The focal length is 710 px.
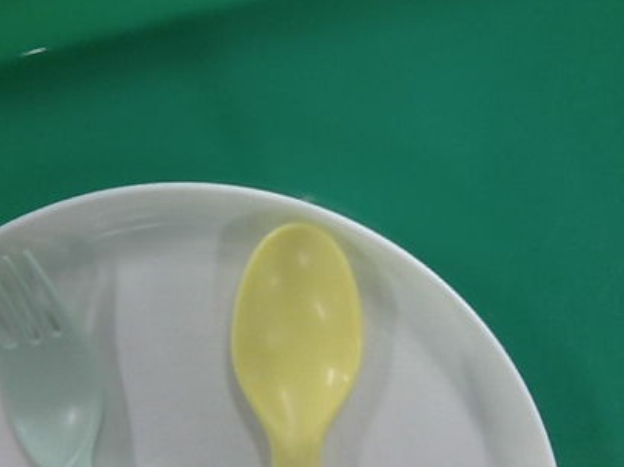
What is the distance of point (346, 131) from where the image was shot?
0.632ft

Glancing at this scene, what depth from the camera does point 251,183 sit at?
195 mm

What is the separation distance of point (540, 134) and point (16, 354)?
0.150m

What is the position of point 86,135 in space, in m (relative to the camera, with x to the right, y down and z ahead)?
(-0.060, -0.026, 0.194)

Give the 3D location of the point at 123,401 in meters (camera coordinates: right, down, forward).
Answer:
(-0.050, 0.045, 0.196)

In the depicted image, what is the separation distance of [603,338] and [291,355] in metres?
0.087

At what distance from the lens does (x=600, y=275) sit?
0.194 meters

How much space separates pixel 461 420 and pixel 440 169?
0.068 m

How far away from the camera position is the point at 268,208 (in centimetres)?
18.3

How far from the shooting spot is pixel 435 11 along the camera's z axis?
0.188 m

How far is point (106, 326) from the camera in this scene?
7.63 inches

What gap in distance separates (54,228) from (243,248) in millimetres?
47

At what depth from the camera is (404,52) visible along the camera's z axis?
0.190m

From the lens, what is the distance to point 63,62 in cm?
19.1

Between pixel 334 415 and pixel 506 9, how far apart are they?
0.116m

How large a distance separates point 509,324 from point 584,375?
2.6 centimetres

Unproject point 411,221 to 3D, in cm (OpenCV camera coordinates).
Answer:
(2.7, -0.3, 19.4)

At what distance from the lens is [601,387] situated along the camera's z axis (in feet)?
0.646
